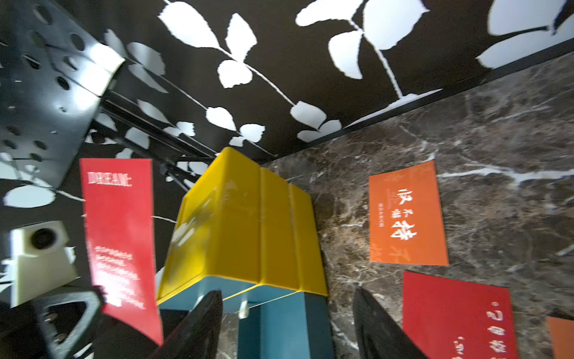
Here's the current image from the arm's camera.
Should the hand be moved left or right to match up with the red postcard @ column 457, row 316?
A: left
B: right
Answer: B
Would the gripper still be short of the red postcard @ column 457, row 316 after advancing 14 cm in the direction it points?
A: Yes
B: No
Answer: B
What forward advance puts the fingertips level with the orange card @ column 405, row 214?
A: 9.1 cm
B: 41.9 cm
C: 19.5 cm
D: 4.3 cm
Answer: C
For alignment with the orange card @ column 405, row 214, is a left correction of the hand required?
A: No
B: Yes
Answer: A
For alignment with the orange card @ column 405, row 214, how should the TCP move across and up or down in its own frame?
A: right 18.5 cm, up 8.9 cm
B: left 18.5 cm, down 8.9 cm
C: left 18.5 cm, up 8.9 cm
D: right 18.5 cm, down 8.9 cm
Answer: D
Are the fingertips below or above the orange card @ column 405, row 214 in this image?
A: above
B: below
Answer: B
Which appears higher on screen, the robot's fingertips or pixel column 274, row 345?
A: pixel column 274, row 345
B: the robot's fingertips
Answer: B
